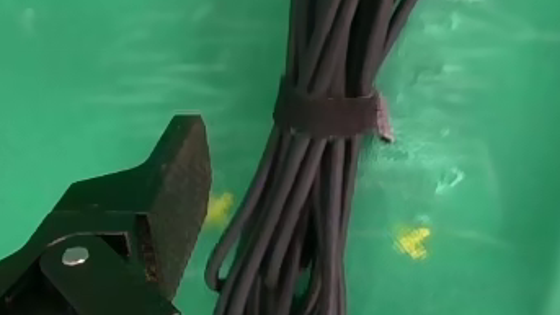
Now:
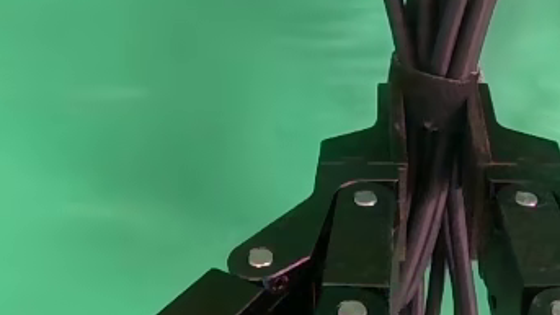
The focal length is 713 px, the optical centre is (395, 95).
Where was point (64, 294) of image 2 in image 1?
out of view
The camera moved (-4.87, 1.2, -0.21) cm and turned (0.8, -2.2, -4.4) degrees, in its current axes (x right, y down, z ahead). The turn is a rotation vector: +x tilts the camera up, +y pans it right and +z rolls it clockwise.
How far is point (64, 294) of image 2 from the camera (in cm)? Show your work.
Match in image 1: out of view, so can't triangulate
Depth ~ 23.7 cm
